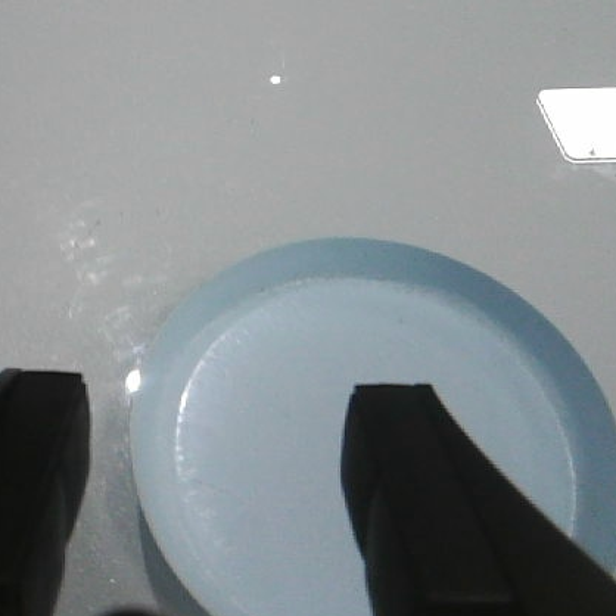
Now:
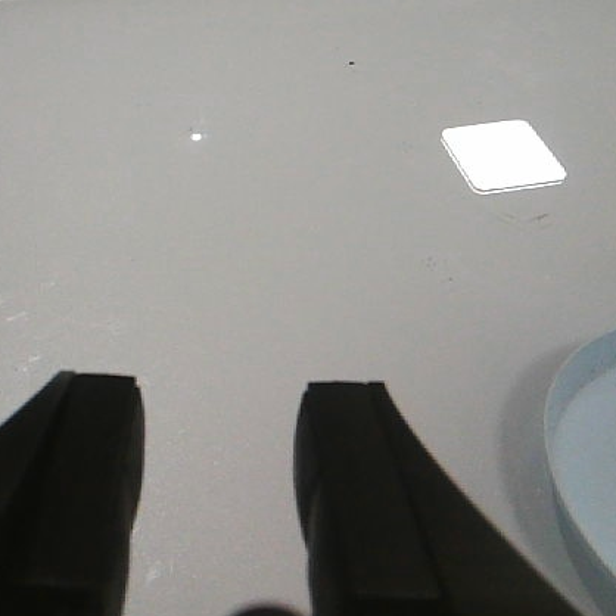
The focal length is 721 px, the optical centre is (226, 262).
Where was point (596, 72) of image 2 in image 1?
out of view
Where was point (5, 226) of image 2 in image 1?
[115, 69]
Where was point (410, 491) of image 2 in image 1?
on the gripper
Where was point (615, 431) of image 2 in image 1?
out of view
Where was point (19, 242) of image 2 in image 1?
[130, 87]
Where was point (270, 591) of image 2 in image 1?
hidden
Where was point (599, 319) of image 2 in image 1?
out of view
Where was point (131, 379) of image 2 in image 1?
on the gripper
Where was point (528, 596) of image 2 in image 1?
on the gripper
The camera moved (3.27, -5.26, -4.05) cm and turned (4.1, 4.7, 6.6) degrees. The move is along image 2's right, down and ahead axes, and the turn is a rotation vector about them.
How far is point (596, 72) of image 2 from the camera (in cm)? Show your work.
Same point in image 1: out of view, so can't triangulate
Estimated depth ≈ 62.2 cm
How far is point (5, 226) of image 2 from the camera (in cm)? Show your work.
Same point in image 1: (115, 69)
Lens distortion: small
With the camera's turn undone = (115, 69) rotated by (-4.1, -4.7, -6.6) degrees = (37, 138)
Parallax in y = 138 - 226 = -88 px
Pixels from centre = 138 - 262 = -124 px
Depth = (focal length * move down - pixels from centre * move ahead) / parallax = (721 * (-5.26) - (-124) * (-4.05)) / (-88) = (-3792.46 - 502.2) / (-88) = -4294.66 / (-88) = 48.8 cm
